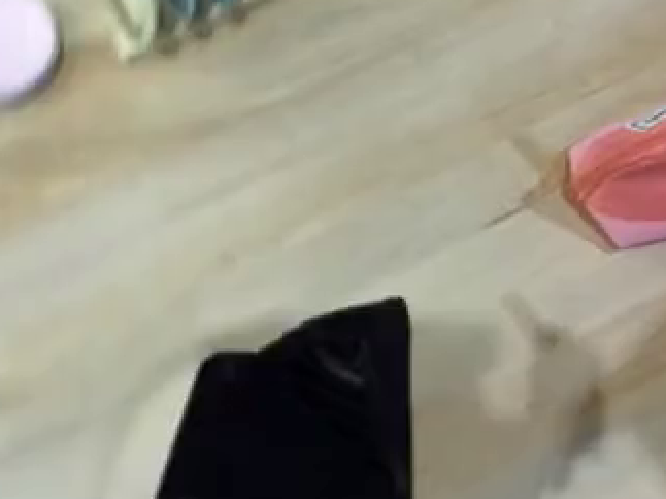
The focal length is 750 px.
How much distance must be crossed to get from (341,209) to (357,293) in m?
0.056

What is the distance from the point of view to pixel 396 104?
497 millimetres

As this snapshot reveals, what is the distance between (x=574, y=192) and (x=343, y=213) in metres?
0.149

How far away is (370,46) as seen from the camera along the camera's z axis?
1.661 feet

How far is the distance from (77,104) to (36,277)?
113 millimetres

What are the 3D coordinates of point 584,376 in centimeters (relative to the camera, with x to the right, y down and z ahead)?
(15.8, 8.0, 45.6)

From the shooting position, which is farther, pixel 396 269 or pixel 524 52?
pixel 524 52

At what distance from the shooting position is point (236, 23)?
50.9cm

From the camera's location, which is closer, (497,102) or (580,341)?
(580,341)

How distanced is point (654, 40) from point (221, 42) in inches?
11.69

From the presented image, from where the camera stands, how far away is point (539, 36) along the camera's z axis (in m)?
0.509

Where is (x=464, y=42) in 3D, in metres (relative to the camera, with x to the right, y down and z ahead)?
(0.090, -0.141, 0.507)

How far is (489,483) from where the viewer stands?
441 mm

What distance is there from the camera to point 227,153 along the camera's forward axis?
1.602 feet

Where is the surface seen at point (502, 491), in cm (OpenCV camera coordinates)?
(10.2, 14.6, 44.0)

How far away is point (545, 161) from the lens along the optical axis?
0.488m

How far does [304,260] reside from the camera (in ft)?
1.548

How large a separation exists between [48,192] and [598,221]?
34.4 cm

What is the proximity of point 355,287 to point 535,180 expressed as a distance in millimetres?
138

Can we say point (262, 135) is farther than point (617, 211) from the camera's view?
Yes

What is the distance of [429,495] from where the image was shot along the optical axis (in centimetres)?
43.9
